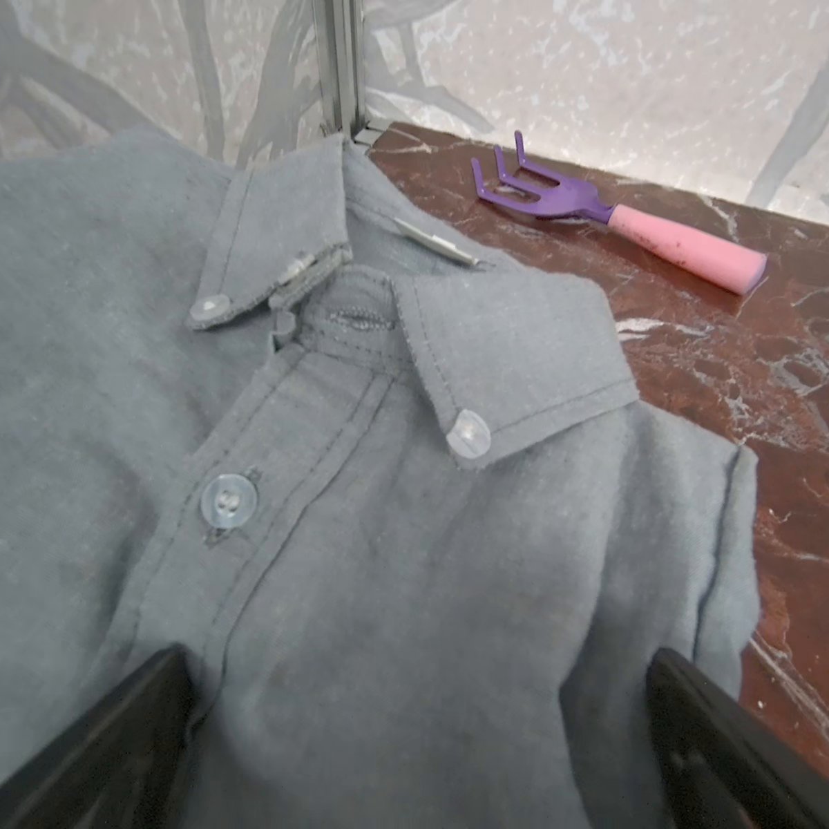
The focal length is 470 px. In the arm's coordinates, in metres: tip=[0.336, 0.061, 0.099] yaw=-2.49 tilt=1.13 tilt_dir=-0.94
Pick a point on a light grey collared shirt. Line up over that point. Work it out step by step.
Light grey collared shirt: at (260, 444)
Where the gripper would land: (402, 736)
Error right in the picture: about -0.039 m
Error up in the picture: about 0.049 m
Picture right, in the arm's axes = (cos(yaw), sin(yaw)) = (cos(-2.49), sin(-2.49)) = (-0.795, -0.606)
Picture up, in the arm's axes = (-sin(yaw), cos(yaw)) = (0.606, -0.795)
Move = error right * picture right + error up * picture up = -0.039 * (-0.795, -0.606) + 0.049 * (0.606, -0.795) = (0.061, -0.015) m
New position = tip + move = (0.336, 0.061) + (0.061, -0.015) = (0.397, 0.046) m
Length of the move = sqrt(0.061^2 + (-0.015)^2) = 0.063 m
Lined up before the move (within 0.02 m)? 0.063 >= 0.02, so no
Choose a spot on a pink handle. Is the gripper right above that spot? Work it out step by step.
Pink handle: at (617, 211)
Where the gripper would land: (402, 736)
Error right in the picture: about 0.152 m
Error up in the picture: about 0.295 m
Picture right, in the arm's axes = (cos(yaw), sin(yaw)) = (cos(-2.49), sin(-2.49)) = (-0.795, -0.606)
Picture up, in the arm's axes = (-sin(yaw), cos(yaw)) = (0.606, -0.795)
Move = error right * picture right + error up * picture up = 0.152 * (-0.795, -0.606) + 0.295 * (0.606, -0.795) = (0.058, -0.327) m
New position = tip + move = (0.336, 0.061) + (0.058, -0.327) = (0.394, -0.266) m
Length of the move = sqrt(0.058^2 + (-0.327)^2) = 0.332 m
Lined up (within 0.02 m)? 0.332 >= 0.02, so no
